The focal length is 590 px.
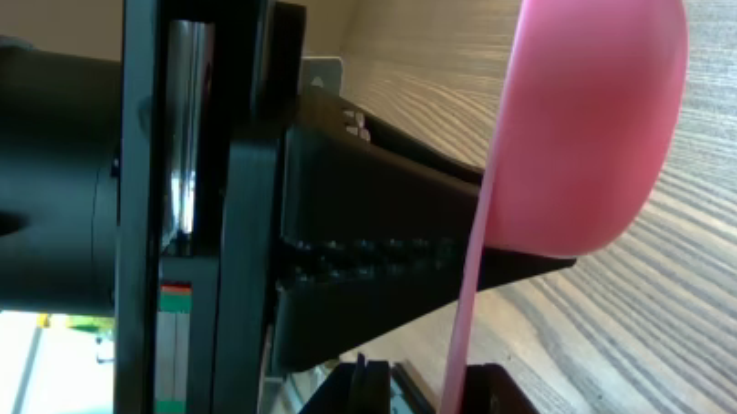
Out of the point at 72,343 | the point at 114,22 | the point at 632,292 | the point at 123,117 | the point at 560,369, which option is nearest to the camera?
the point at 123,117

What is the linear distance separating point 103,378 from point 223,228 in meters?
2.563

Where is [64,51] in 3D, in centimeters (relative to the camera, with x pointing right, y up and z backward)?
(-35.0, 18.1, -70.6)

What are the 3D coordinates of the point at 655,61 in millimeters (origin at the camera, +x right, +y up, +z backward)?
(53, 27, -104)

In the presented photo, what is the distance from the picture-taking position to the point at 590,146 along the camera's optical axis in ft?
0.351

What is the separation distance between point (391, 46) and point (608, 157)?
58.5cm

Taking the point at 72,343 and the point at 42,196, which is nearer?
the point at 42,196

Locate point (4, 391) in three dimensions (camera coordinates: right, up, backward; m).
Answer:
(-1.300, -0.658, -2.274)

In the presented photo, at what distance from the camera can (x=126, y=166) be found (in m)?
0.106

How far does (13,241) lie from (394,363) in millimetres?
438

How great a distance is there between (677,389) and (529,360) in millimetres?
107

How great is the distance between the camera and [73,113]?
0.375 feet

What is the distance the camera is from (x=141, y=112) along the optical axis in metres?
0.104

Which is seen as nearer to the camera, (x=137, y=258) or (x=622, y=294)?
(x=137, y=258)

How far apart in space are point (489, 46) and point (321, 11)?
36.0cm

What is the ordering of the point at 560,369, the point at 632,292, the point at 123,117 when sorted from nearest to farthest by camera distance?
1. the point at 123,117
2. the point at 632,292
3. the point at 560,369

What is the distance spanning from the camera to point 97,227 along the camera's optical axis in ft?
0.374

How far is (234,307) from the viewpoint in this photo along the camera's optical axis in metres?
0.114

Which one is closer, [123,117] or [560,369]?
[123,117]

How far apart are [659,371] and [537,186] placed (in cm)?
23.9

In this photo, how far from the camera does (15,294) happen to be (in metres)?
0.122

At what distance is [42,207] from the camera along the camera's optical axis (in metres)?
0.112

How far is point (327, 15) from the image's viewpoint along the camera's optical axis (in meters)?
0.792
